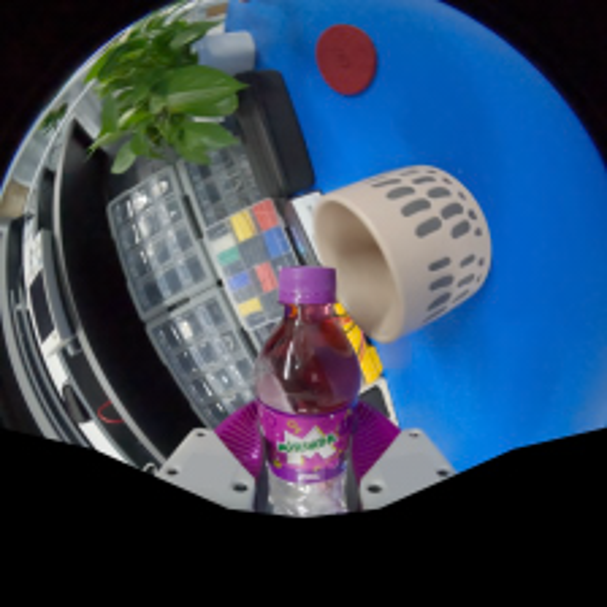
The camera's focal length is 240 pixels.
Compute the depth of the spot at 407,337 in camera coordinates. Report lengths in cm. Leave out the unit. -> 28.3
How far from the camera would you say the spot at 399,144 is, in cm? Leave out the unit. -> 14.7
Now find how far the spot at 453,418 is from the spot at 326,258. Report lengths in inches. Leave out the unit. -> 10.4
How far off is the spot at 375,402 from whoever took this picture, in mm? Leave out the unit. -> 426
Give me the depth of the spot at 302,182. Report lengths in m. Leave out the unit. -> 0.298
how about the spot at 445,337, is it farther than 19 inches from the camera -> nope
